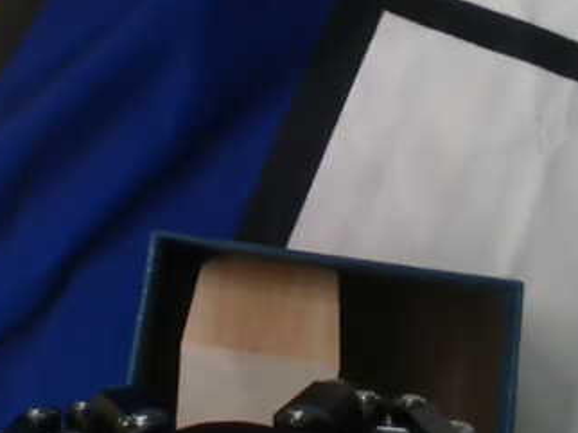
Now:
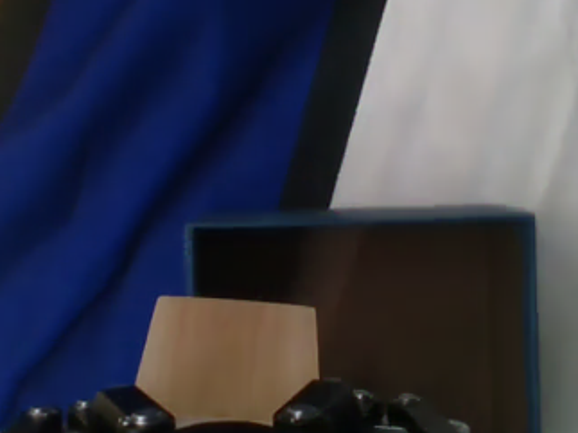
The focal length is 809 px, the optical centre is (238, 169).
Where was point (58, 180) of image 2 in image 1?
[1, 194]
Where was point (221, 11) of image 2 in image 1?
[196, 48]
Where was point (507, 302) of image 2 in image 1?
[460, 374]
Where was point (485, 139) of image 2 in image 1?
[449, 211]
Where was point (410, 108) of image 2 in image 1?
[374, 170]
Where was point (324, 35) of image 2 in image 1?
[295, 88]
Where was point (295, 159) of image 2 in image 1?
[251, 206]
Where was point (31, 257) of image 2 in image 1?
out of view
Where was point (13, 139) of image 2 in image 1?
out of view
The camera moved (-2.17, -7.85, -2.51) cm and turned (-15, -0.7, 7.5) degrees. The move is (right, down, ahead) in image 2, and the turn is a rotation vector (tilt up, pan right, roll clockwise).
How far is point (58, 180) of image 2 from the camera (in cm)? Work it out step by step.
Same point in image 1: (1, 194)
Lens distortion: small
With the camera's turn undone = (1, 194) rotated by (15, 0.7, -7.5) degrees = (-2, 11)
Parallax in y = 11 - 180 = -169 px
Pixels from centre = 11 - 169 = -158 px
Depth = (focal length · move down - pixels from centre · move ahead) / parallax = (809 · (-7.85) - (-158) · (-2.51)) / (-169) = (-6350.65 - 396.58) / (-169) = -6747.23 / (-169) = 39.9 cm
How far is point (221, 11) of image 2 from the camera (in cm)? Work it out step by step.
Same point in image 1: (196, 48)
Lens distortion: small
With the camera's turn undone = (196, 48) rotated by (15, 0.7, -7.5) degrees = (172, -175)
Parallax in y = -175 - 11 = -186 px
Pixels from centre = -175 - 169 = -344 px
Depth = (focal length · move down - pixels from centre · move ahead) / parallax = (809 · (-7.85) - (-344) · (-2.51)) / (-186) = (-6350.65 - 863.44) / (-186) = -7214.09 / (-186) = 38.8 cm
